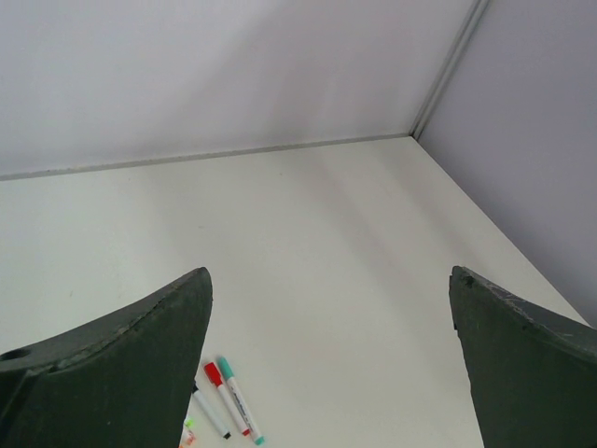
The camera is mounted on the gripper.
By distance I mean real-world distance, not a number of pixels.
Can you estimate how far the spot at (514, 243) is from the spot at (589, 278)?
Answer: about 179mm
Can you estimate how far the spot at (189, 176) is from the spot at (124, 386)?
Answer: about 735mm
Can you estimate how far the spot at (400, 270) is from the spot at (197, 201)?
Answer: about 403mm
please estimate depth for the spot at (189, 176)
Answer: about 794mm
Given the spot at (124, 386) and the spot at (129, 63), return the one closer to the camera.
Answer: the spot at (124, 386)
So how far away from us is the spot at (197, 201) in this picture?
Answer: about 756mm
